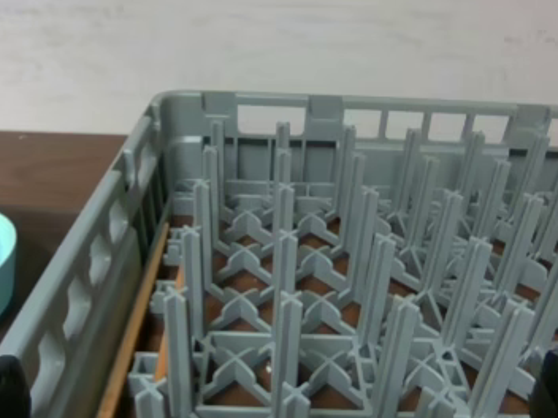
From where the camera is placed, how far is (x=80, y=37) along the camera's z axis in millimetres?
558

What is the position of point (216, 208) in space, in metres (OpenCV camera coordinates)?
(-0.049, -0.001, 0.399)

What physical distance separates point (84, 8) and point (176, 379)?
1.479 ft

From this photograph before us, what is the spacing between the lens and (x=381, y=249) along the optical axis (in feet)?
0.929

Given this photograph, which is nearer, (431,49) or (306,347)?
(306,347)

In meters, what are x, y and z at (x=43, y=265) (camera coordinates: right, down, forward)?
(-0.179, 0.043, 0.386)

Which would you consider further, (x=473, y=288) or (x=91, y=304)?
(x=473, y=288)

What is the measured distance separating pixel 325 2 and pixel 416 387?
16.15 inches

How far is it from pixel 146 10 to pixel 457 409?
18.99 inches

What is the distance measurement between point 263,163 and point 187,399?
23.4 centimetres

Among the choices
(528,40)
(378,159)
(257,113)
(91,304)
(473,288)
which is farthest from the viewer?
(528,40)

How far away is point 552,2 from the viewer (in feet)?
1.783

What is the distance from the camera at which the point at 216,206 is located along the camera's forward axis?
1.314 feet

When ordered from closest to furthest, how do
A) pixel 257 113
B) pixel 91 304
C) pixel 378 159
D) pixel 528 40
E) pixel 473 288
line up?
1. pixel 91 304
2. pixel 473 288
3. pixel 378 159
4. pixel 257 113
5. pixel 528 40

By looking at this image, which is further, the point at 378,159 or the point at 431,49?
the point at 431,49

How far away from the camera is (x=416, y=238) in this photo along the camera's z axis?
14.88 inches

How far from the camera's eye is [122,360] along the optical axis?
278 mm

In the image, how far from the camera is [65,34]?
0.557m

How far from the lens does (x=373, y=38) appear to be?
0.561 meters

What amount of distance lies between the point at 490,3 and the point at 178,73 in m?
0.345

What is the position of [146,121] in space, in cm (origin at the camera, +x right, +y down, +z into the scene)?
(-9.8, -6.5, 37.9)

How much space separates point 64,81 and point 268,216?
0.329 m

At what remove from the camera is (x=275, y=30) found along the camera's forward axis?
0.557 m
